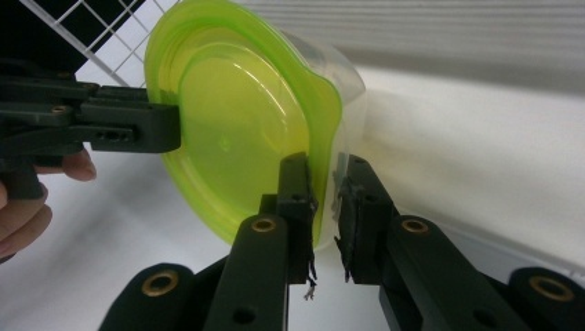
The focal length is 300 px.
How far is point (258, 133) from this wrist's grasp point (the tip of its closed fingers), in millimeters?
32

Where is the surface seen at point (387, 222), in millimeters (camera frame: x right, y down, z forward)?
(24, 15, 76)

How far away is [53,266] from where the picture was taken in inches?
9.28

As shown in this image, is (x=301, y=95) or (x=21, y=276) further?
(x=21, y=276)

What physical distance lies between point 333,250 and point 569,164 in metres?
0.111

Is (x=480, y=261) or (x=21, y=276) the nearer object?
(x=480, y=261)

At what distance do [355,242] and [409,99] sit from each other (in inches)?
4.80

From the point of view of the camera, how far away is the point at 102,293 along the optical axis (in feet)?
0.669

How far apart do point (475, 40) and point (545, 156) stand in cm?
8.4

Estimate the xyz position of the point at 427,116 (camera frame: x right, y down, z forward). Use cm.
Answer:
(7.4, -2.7, 16.4)

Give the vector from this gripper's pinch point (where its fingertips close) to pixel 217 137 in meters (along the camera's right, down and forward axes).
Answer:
(-0.045, -0.020, 0.032)

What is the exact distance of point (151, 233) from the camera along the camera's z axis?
0.706 feet

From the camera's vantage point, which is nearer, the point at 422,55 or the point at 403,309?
the point at 403,309

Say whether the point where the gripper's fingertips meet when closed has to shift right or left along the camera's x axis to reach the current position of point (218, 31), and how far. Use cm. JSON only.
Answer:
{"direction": "left", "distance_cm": 3.7}

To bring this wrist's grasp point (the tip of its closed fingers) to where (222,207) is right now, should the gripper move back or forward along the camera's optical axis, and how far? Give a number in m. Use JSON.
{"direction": "forward", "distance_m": 0.053}

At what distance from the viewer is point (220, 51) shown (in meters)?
0.118

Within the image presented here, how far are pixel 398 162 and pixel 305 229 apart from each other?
98 mm

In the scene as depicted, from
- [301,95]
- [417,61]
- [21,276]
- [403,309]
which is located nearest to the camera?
[403,309]

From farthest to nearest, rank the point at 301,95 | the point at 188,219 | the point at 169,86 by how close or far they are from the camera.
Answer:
the point at 188,219
the point at 169,86
the point at 301,95

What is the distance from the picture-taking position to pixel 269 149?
122 millimetres

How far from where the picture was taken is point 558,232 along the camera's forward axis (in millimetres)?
117

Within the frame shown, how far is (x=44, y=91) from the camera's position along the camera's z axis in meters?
0.152

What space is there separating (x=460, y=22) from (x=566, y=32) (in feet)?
0.173

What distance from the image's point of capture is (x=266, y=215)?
2.91 inches

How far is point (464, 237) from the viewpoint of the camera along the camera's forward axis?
140 mm

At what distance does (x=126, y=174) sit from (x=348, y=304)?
217 millimetres

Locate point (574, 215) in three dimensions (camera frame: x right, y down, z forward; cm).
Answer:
(11.1, 2.0, 11.7)
